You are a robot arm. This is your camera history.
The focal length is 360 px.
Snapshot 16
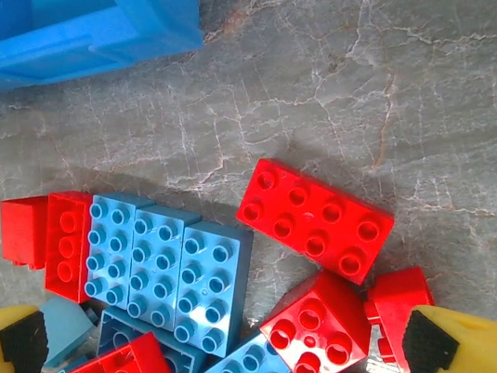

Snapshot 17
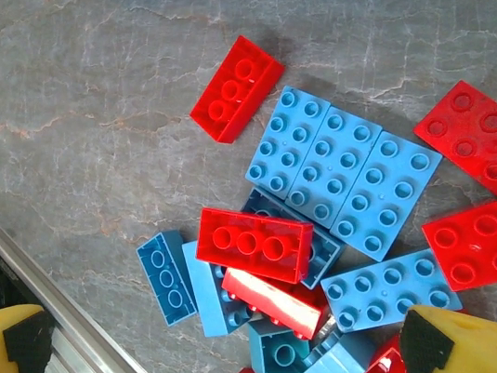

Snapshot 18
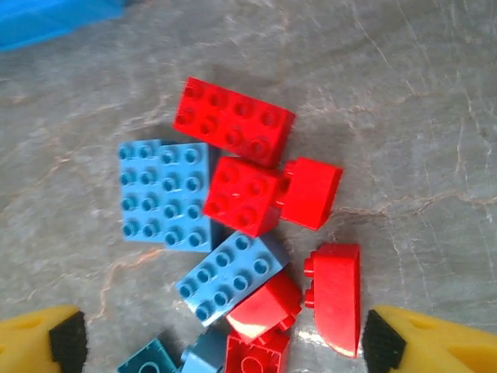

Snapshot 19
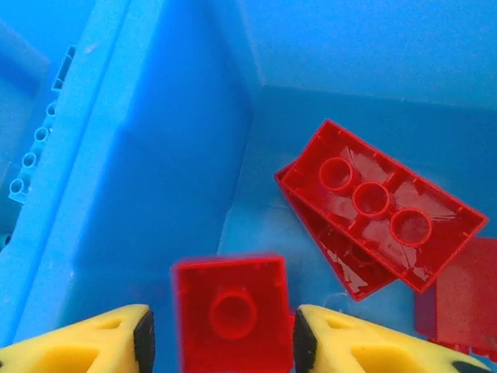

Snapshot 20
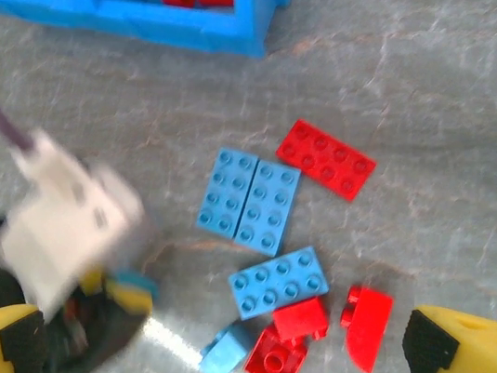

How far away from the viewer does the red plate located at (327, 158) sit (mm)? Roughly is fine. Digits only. 255
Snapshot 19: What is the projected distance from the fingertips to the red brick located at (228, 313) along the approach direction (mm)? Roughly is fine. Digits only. 16
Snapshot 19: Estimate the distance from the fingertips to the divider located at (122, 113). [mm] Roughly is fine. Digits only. 59
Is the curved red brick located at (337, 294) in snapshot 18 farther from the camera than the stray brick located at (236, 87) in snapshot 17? no
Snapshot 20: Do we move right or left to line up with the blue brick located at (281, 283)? right
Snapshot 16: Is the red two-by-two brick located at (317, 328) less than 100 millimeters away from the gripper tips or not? yes
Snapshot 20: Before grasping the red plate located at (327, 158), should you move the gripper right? yes
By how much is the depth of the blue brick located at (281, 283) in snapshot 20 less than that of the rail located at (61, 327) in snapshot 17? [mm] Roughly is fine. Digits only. 127
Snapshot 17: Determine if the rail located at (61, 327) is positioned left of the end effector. yes
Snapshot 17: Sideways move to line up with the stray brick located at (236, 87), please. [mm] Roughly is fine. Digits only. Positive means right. 8
